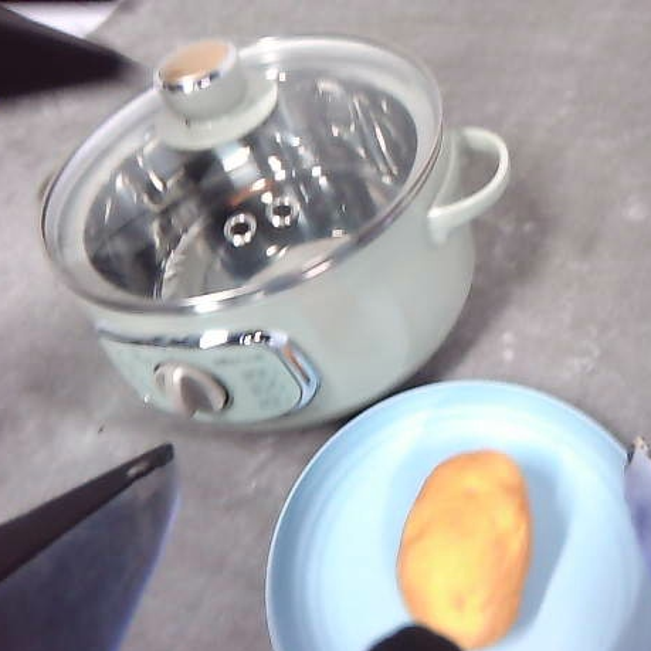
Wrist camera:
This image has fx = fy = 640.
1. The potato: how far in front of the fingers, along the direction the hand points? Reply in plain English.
Approximately 0.121m.
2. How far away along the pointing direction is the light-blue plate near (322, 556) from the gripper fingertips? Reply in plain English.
0.169m along the approach axis.
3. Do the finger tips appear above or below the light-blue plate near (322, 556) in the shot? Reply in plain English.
The finger tips appear above the light-blue plate near (322, 556) in the shot.
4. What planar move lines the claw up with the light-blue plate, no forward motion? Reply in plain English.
Translate 0.044m to the left and 0.166m down.
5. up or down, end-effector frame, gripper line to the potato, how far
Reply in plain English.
Shift 0.113m down to line up.
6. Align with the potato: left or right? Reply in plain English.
My answer: right.
